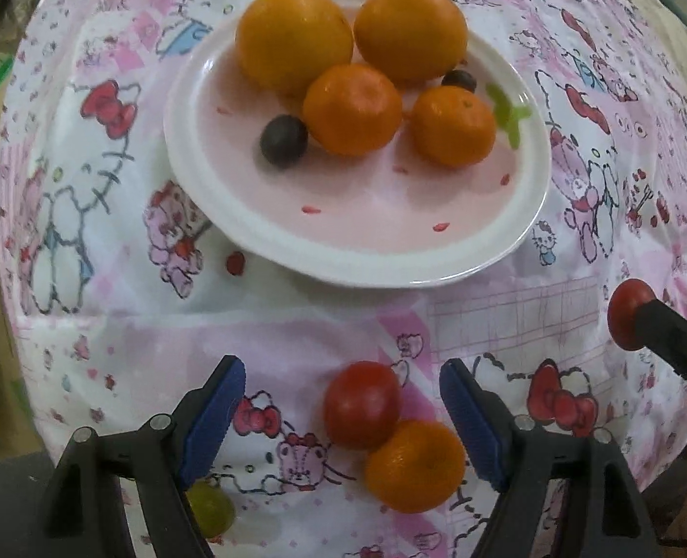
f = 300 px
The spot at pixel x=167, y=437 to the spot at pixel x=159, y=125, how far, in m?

It comes to 0.141 meters.

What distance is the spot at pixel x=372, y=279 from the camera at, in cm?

10.2 centimeters from the camera.

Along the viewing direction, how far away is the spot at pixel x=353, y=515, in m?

Maybe 0.112 meters.

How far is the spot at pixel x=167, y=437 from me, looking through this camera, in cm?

6.2 centimeters, roughly.

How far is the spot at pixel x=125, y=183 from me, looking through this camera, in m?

The depth is 0.111 meters.

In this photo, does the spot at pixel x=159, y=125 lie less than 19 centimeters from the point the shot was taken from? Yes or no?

yes

